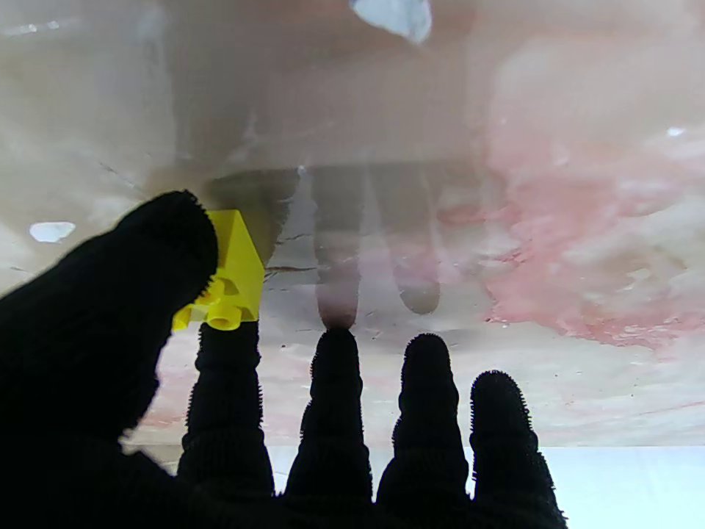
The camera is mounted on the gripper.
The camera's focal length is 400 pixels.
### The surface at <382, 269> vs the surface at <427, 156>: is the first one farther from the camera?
Yes

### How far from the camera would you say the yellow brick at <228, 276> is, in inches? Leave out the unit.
4.2

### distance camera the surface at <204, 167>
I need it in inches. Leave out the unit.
3.9

